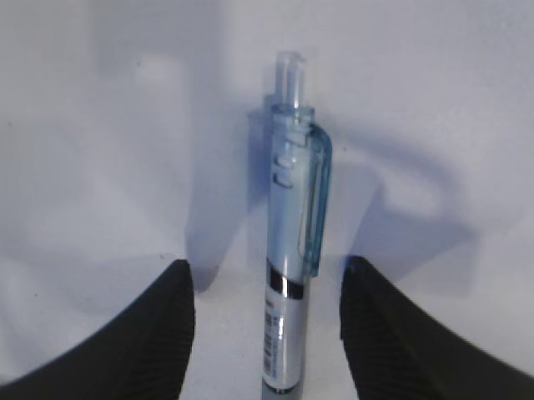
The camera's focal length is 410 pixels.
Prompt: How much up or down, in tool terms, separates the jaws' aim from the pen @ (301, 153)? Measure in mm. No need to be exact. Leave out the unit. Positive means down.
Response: -39

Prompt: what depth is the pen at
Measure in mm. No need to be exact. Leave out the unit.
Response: 100

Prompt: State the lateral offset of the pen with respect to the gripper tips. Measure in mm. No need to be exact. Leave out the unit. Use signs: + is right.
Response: 9

